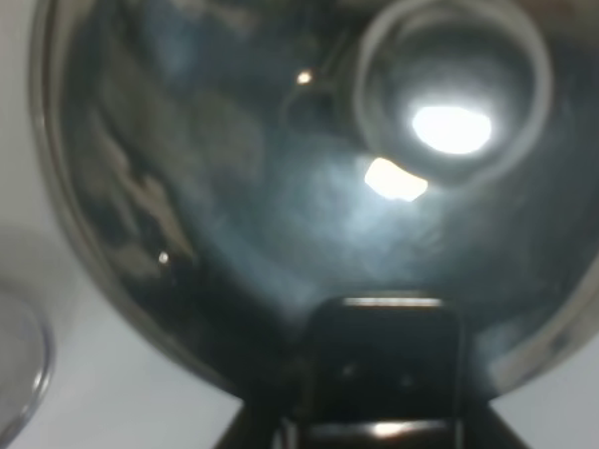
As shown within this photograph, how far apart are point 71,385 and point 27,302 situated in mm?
55

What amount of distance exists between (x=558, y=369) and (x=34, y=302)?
225 mm

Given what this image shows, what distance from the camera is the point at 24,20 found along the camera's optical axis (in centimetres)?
19.4

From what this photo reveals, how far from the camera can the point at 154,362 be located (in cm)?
32.6

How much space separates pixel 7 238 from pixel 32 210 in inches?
0.41

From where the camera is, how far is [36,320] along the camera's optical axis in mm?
259

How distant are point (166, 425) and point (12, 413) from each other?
96 mm

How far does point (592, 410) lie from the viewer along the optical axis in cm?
36.5

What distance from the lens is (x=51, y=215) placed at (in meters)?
0.237

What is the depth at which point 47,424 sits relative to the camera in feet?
0.980

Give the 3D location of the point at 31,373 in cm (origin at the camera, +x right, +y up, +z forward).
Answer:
(-8.9, -4.9, 27.4)

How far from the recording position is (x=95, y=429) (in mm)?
324

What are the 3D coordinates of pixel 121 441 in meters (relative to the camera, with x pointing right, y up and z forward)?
(-0.074, -0.090, 0.343)

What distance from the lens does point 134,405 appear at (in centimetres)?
33.4

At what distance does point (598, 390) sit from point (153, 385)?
19.6cm

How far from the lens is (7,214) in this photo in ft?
0.741

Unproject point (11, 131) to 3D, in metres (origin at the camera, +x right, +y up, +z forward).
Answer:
(-0.074, 0.024, 0.211)
